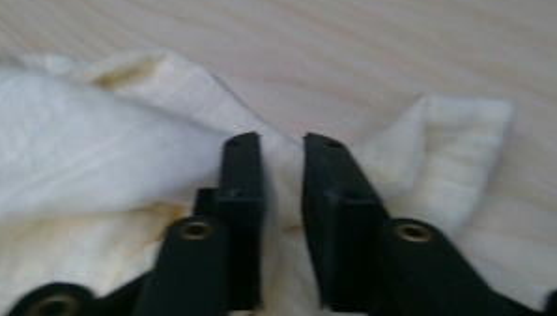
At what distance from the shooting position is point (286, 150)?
13.4cm

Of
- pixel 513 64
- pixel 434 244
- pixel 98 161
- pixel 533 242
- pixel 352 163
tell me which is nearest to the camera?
pixel 434 244

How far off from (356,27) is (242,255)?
0.136m

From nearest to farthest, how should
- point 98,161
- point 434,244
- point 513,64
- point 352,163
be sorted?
point 434,244
point 352,163
point 98,161
point 513,64

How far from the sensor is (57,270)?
112 millimetres

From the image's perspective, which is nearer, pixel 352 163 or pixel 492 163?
pixel 352 163

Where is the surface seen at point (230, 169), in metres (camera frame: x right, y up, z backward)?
(-0.010, -0.002, -0.084)

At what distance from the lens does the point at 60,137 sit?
0.119m

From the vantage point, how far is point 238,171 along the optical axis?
84 millimetres

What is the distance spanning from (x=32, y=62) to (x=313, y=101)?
129mm

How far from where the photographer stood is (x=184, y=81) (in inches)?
6.47

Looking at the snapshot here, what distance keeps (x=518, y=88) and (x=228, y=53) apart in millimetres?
116

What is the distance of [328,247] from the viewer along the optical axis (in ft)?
0.253

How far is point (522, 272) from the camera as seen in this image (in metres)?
0.133

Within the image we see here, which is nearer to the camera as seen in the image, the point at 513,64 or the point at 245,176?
the point at 245,176

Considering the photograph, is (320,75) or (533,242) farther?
(320,75)

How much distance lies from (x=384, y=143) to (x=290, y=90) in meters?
0.054

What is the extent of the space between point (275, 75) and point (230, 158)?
8.8cm

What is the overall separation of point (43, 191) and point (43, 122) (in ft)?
0.087

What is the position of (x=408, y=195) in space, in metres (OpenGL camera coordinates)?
(0.036, -0.010, -0.119)

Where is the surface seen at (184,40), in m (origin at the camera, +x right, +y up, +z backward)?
(-0.043, 0.054, -0.181)

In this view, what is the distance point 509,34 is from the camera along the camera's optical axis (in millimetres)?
175

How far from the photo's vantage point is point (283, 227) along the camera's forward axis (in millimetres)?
123
